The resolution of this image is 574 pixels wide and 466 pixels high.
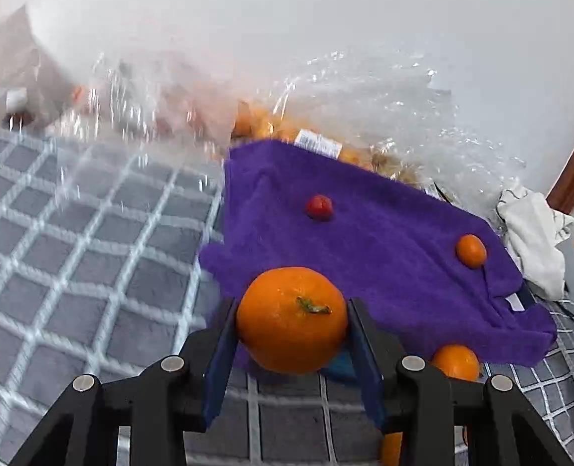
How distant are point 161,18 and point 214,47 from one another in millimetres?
97

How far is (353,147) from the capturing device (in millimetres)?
402

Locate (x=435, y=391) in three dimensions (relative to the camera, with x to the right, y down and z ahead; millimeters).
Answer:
(37, 40, 63)

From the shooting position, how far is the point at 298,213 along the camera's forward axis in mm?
272

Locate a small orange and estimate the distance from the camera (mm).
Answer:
(472,250), 312 mm

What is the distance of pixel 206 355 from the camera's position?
81 mm

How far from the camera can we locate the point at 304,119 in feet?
1.264

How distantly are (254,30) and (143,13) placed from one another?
0.173 meters

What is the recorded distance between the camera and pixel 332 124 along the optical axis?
1.310 ft

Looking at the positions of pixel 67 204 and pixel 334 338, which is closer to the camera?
pixel 334 338

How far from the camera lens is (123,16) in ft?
1.070

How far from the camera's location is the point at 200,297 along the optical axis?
7.13 inches

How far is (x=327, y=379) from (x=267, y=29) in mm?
428

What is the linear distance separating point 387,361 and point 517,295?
335 mm

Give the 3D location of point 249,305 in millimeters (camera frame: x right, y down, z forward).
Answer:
(-13, 25, 105)

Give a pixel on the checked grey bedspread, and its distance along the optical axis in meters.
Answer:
(48, 260), 0.152 meters

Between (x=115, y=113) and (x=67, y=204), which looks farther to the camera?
(x=115, y=113)

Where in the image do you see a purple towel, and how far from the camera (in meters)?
(377, 240), 0.294 meters

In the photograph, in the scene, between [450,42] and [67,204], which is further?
[450,42]

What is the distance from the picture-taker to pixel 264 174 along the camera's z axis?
0.247 metres

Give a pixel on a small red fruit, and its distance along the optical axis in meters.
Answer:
(319, 208), 0.276 meters

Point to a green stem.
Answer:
(311, 306)
